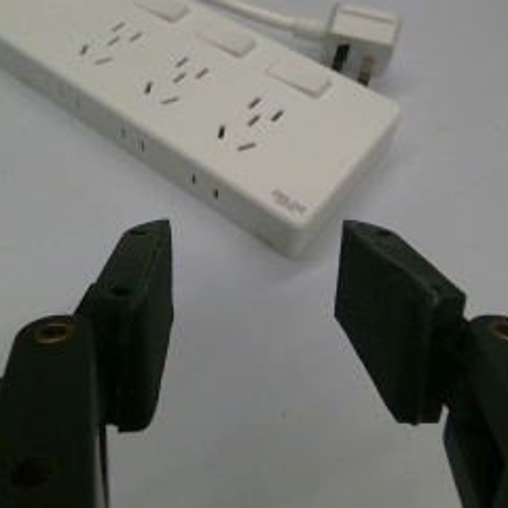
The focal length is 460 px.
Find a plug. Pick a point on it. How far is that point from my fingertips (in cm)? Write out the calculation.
Where the fingertips would meet: pixel (268, 280), depth ≈ 11.2 cm
Plug: pixel (363, 34), depth ≈ 22.5 cm
Ahead = object depth - fingertip depth = 22.5 - 11.2 = 11.3 cm
Right of the fingertips ≈ 5.8 cm
Down from the fingertips ≈ -11.5 cm
Total distance = sqrt(ahead^2 + right^2 + down^2) = sqrt(11.3^2 + 5.8^2 + (-11.5)^2) = 17.1 cm
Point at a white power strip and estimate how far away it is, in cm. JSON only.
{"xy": [252, 125], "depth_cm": 20.4}
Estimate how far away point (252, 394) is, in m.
0.172
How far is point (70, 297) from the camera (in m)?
0.191
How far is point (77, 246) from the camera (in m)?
0.203
